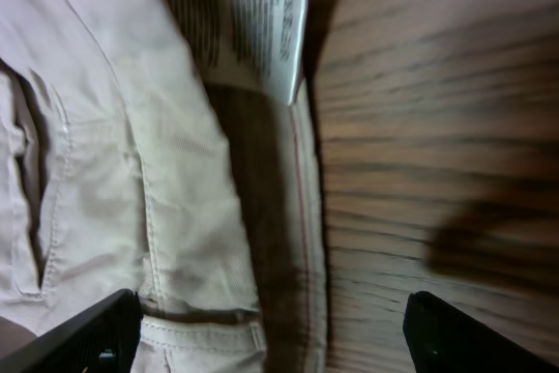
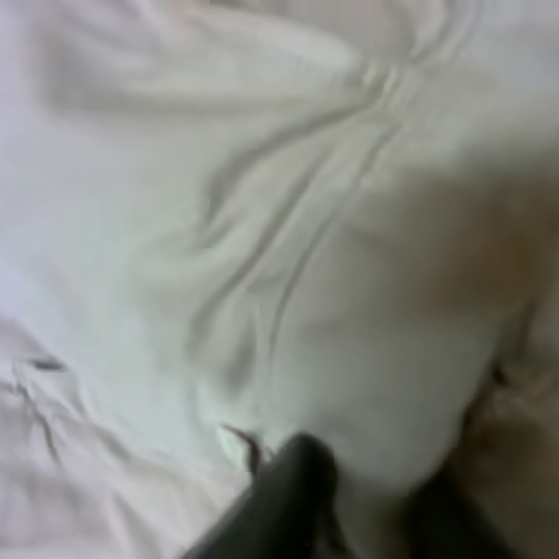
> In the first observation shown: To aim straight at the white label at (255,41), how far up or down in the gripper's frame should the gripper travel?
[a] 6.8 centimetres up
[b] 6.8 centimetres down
[a] 6.8 centimetres up
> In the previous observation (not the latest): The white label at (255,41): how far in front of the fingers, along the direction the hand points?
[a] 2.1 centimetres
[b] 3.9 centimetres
[b] 3.9 centimetres
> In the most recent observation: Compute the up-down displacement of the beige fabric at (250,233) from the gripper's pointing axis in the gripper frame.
1.5 centimetres up
